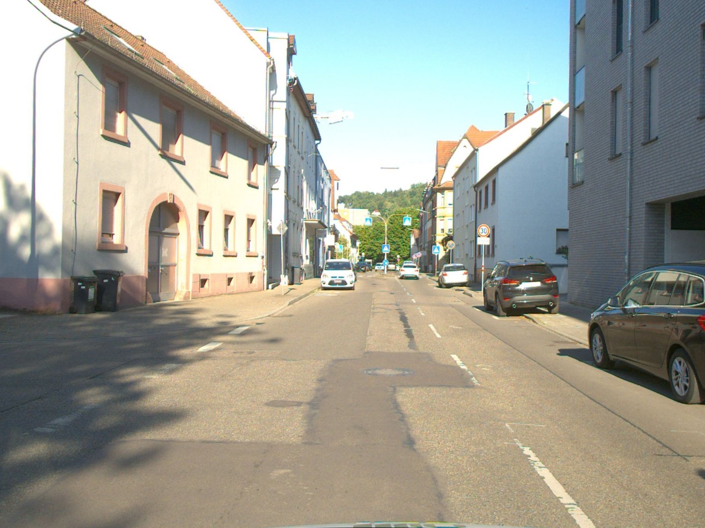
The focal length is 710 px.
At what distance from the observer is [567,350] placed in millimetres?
13127

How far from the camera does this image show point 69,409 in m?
7.39

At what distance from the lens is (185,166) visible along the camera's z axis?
24.7 meters

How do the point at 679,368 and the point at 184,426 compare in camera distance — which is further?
the point at 679,368

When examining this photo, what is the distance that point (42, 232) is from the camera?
58.9 feet

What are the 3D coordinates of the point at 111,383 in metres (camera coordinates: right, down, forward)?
(-3.03, 1.43, 9.02)

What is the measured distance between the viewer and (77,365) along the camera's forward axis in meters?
10.4

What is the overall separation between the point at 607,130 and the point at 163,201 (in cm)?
1427

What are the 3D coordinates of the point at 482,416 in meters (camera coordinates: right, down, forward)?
(1.34, 1.50, 7.28)

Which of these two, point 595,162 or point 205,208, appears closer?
point 595,162

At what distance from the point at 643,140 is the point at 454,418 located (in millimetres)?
14439

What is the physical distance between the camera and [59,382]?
904 centimetres

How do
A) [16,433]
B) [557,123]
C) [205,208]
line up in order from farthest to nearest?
[557,123], [205,208], [16,433]

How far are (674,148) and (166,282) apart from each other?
16164 millimetres

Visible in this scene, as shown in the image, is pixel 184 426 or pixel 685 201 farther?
pixel 685 201

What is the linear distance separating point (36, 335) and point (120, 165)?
745cm

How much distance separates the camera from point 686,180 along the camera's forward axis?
1636 cm

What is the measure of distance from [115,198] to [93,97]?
113 inches

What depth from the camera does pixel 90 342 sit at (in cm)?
1348

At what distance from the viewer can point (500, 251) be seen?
43.2m

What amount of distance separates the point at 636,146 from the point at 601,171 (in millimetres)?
3262

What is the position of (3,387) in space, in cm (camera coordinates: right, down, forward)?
(-419, 142, 867)

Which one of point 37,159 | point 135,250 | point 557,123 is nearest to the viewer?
point 37,159
